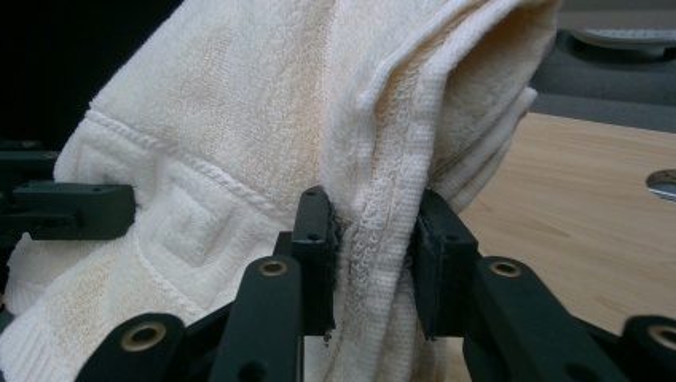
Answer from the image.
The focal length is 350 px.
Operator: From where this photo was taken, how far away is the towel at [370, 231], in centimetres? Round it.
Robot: 8
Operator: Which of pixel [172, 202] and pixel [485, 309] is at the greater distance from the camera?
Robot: pixel [172, 202]
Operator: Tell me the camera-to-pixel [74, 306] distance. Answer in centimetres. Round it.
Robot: 12
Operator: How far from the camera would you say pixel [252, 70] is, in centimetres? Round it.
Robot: 10
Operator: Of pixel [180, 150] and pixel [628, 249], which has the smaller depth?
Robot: pixel [180, 150]
